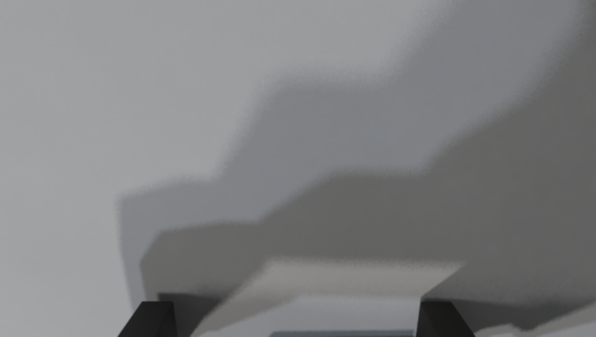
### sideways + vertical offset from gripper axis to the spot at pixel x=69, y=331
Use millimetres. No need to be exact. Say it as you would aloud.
seventy-five millimetres to the left, six millimetres down

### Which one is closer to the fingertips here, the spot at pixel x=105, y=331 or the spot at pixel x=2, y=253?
the spot at pixel x=105, y=331

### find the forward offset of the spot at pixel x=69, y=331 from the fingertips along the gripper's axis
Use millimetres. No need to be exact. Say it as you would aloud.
six millimetres

